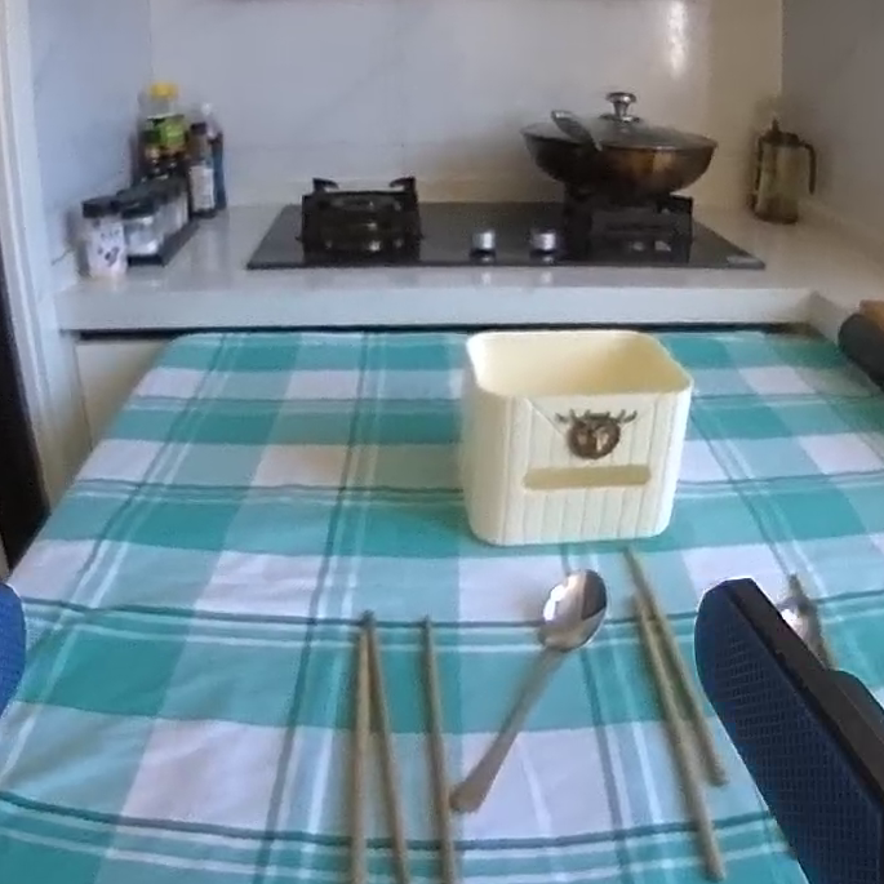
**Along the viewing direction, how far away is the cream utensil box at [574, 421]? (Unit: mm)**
~539 mm

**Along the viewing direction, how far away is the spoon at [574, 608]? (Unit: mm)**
~485 mm

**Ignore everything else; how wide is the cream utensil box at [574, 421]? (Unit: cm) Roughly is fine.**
~16 cm

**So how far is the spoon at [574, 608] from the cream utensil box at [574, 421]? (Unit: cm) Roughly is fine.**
~13 cm

